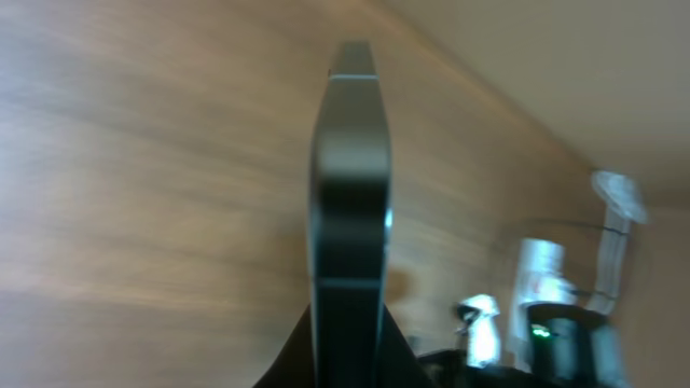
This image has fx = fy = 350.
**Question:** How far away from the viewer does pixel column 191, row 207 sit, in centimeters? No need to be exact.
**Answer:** 32 cm.

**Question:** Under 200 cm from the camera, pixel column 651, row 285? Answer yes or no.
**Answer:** Yes.

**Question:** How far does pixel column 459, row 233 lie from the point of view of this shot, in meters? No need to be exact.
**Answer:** 0.52 m.

